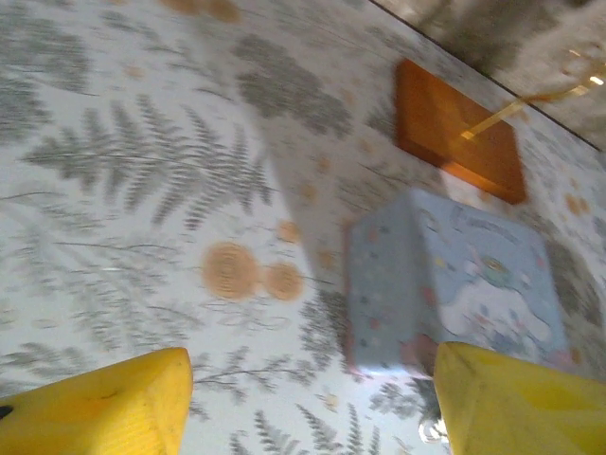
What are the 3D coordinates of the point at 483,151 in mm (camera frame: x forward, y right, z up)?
(452, 218, 95)

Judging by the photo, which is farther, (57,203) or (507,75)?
(507,75)

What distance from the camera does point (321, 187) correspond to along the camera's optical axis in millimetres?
321

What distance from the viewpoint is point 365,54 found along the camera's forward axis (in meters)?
0.423

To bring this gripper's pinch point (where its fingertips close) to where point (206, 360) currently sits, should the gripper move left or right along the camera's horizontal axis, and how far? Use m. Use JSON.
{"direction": "left", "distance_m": 0.063}

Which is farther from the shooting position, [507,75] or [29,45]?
[507,75]

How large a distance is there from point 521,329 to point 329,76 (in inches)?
11.35

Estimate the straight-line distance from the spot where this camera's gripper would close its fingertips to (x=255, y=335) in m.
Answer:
0.163

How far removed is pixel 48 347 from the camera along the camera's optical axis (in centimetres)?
19.0

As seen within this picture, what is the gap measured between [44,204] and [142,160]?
0.208 ft

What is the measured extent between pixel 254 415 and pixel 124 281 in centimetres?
11.5

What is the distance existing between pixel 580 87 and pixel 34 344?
1.535 ft

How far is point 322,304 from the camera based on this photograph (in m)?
0.283

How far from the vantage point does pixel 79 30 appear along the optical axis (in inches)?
10.03

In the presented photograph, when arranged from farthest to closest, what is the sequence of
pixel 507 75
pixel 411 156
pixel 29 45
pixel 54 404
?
1. pixel 507 75
2. pixel 411 156
3. pixel 29 45
4. pixel 54 404

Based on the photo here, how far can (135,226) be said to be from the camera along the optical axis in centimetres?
23.2

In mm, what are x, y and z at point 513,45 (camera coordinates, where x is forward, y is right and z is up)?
(536, 305, 269)

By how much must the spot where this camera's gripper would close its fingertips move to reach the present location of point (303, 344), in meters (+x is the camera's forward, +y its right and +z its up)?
(0.170, -0.004, -0.049)

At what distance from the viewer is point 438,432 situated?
0.984ft

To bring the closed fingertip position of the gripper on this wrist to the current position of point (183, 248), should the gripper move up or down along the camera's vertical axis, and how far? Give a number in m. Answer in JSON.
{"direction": "up", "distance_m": 0.021}

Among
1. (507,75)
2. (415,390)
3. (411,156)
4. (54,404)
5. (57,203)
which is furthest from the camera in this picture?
(507,75)

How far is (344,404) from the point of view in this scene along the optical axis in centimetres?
26.5

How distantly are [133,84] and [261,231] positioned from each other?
0.140 metres

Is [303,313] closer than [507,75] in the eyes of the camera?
Yes

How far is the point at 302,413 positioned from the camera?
0.247 m

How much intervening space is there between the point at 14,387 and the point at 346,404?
0.198m

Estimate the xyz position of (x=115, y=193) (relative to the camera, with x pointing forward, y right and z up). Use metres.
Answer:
(0.232, -0.121, 0.022)
